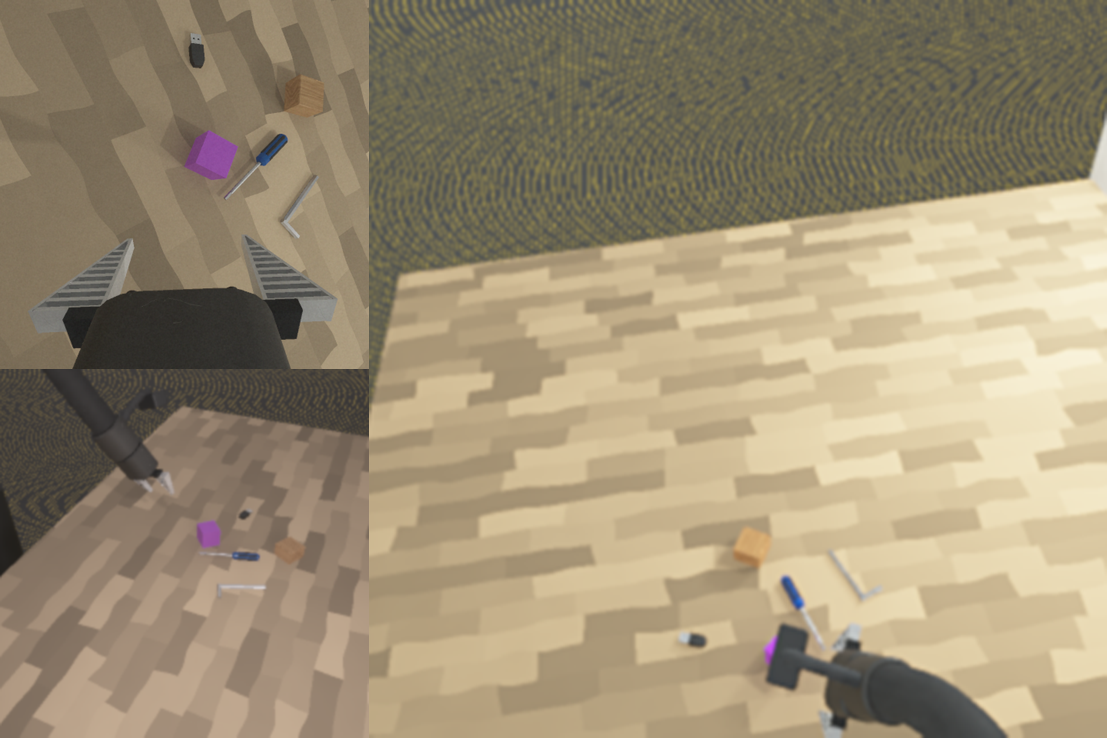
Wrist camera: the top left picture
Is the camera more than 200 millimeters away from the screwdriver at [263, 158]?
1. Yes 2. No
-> 1
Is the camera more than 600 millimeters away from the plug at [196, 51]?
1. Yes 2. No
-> 2
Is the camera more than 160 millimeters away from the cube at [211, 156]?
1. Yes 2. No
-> 1
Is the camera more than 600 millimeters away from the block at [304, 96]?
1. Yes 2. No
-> 2
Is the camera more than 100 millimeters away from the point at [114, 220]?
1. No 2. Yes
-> 2
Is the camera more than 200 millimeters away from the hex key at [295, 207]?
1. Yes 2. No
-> 1
